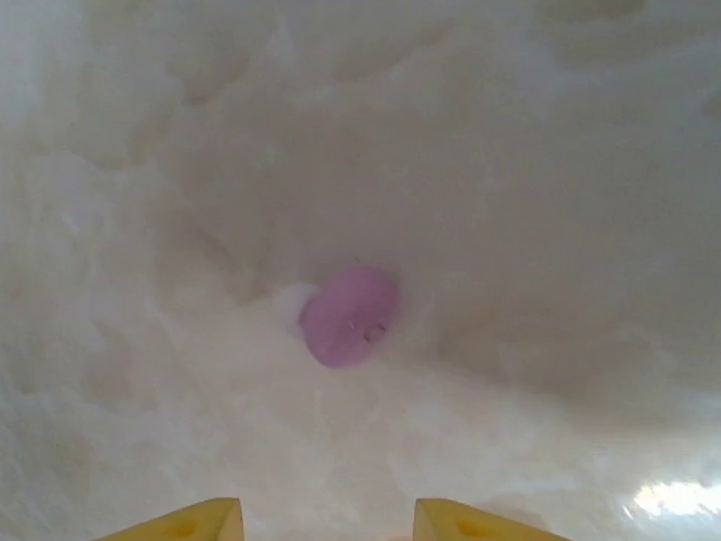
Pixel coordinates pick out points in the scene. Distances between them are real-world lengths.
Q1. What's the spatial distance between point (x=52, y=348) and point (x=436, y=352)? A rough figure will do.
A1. 127 mm

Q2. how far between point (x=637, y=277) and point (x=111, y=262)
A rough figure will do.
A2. 124 mm

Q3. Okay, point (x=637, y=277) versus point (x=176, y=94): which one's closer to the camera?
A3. point (x=637, y=277)

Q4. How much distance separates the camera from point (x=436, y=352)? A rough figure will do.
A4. 118 mm

